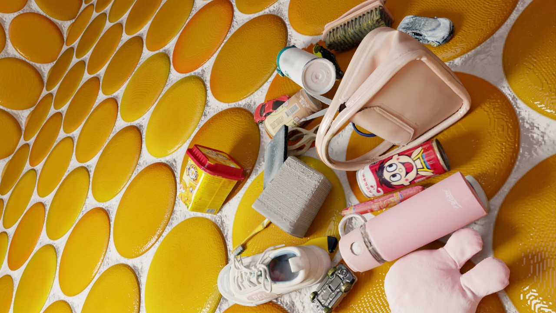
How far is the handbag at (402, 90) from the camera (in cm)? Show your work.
Edges: (435, 54), (326, 164)
Actual span ≈ 24.0 cm
Apparent span = √((435 − 326)² + (164 − 54)²) = 155 px
Focal length ≈ 400 px
Distance = focal length × actual span ÷ apparent span = 400 × 24.0 ÷ 155 = 61.9 cm
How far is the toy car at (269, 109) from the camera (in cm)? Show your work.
Edges: (255, 122), (286, 94)
Actual span ≈ 9.3 cm
Apparent span = √((286 − 255)² + (122 − 94)²) = 42 px
Distance = focal length × actual span ÷ apparent span = 400 × 9.3 ÷ 42 = 88.6 cm
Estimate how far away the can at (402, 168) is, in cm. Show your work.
Edges: (359, 186), (445, 153)
Actual span ≈ 14.5 cm
Apparent span = √((445 − 359)² + (186 − 153)²) = 92 px
Distance = focal length × actual span ÷ apparent span = 400 × 14.5 ÷ 92 = 63.0 cm
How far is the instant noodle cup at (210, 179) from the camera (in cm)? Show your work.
Edges: (218, 150), (205, 213)
Actual span ≈ 14.3 cm
Apparent span = √((218 − 205)² + (213 − 150)²) = 64 px
Distance = focal length × actual span ÷ apparent span = 400 × 14.3 ÷ 64 = 89.4 cm
